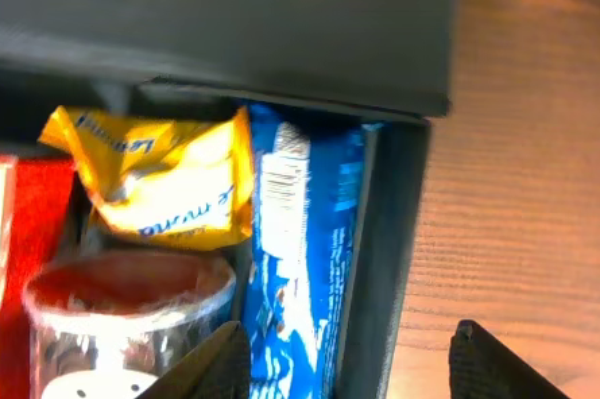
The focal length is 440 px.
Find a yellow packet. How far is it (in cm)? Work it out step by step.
Position in the image: (165, 170)
Endpoints: (81, 178), (252, 179)
Size in pixels = sqrt((252 - 81)^2 + (179 - 178)^2) = 171 px
Actual size: about 5.5 cm
Distance from the camera = focal length * actual size / size in pixels = 440 * 5.5 / 171 = 14.2 cm
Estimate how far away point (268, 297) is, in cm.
16.0
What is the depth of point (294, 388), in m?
0.165
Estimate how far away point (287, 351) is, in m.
0.162
